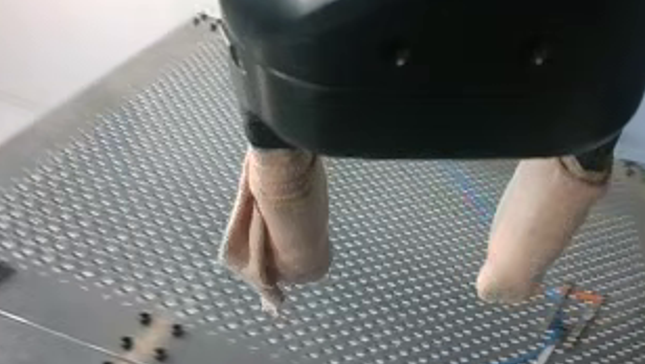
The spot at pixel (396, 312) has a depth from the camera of 65.2 cm.
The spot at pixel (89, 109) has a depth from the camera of 83.2 cm.
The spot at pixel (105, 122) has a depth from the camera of 81.8 cm.
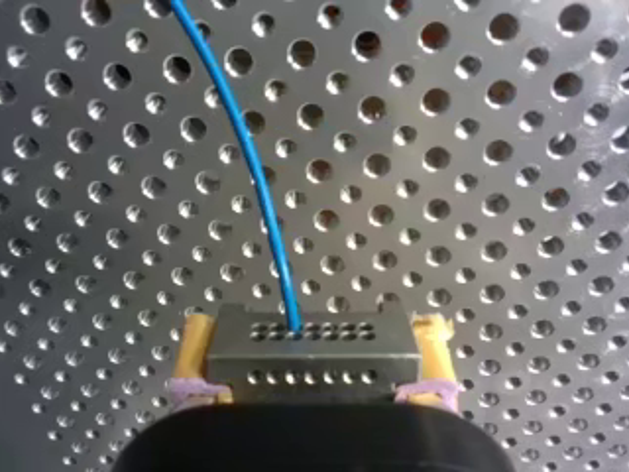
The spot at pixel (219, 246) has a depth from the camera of 22.5 cm.
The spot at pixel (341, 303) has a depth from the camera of 24.3 cm.
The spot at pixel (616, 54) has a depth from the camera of 18.1 cm.
